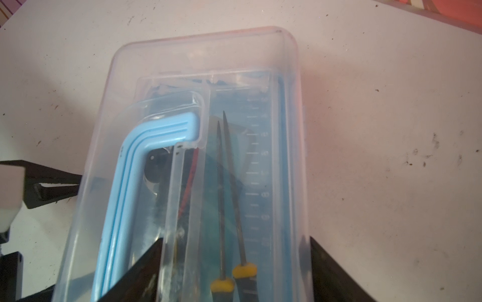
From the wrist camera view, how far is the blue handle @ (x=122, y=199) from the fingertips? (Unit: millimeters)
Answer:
70
